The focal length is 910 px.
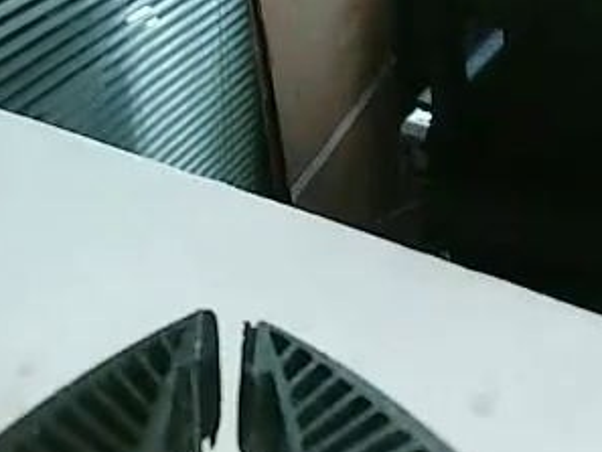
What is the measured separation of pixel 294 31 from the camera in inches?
49.93

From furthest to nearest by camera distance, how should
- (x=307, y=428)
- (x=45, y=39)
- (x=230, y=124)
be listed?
1. (x=230, y=124)
2. (x=45, y=39)
3. (x=307, y=428)

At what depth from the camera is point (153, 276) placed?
1.888 feet

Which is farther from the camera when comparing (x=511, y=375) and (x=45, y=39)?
(x=45, y=39)

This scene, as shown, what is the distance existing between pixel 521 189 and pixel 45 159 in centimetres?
39.7

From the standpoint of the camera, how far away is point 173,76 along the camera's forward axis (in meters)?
1.23

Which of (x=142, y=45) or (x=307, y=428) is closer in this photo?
(x=307, y=428)

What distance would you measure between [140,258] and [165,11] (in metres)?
0.67

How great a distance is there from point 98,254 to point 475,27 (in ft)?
1.07

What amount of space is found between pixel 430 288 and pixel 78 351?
0.703ft

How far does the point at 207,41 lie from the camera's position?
4.167 feet

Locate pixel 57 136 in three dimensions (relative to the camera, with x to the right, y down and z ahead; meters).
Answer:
(-0.189, -0.069, 0.700)

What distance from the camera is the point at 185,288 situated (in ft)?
1.86

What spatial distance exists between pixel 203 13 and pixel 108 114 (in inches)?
8.47

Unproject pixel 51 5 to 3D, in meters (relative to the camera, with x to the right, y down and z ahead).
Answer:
(-0.282, -0.250, 1.016)

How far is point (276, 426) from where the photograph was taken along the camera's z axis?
11.8 cm

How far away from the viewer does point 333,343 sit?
53.1 cm

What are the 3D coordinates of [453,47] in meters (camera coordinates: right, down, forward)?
(0.120, -0.141, 0.722)

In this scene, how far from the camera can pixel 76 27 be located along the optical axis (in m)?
1.05

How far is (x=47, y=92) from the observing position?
41.04 inches

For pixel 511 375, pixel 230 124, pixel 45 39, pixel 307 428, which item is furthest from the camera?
pixel 230 124

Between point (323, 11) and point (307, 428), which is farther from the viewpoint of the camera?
point (323, 11)

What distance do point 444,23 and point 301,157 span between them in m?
0.69
